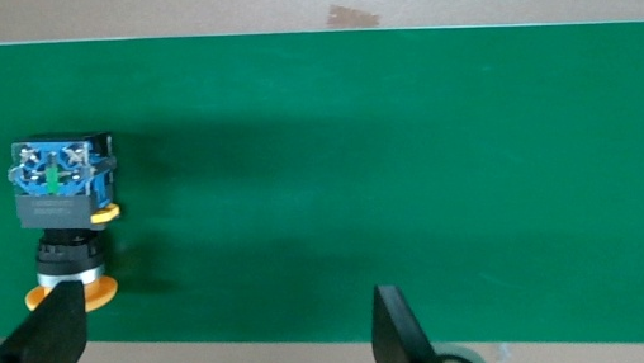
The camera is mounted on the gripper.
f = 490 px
how far is the hand from the button at pixel 61,206 at the finger tips
I need it in cm. A rough figure will do.
I'd put it at 9 centimetres.

